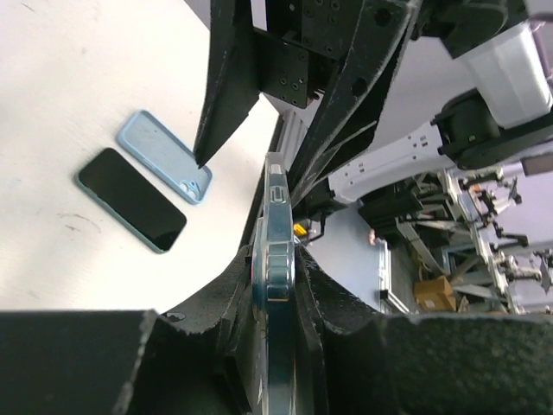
- does the cased phone at (277, 226) sit further than 60 mm away from the lens
(Y/N)
- Y.
- Could you work out the distance between the point at (278, 337) and the cased phone at (277, 226), in millimeters? No need to be exact.
- About 36 mm.
- How much more distant than the point at (374, 60) is the point at (426, 17), in millimeters? No need to be exact.
- About 76 mm.
- Find the real distance, not the image one, between the point at (374, 60) and the point at (426, 17). Measure in millimeters. No need to be exact.
- About 117 mm.
- Need depth of the point at (398, 198) from the camera. Measure in millimeters. No need to be exact.
- About 555 mm.
- From the camera, how far is the point at (518, 150), in millimeters? No need to be exact.
- About 410 mm.
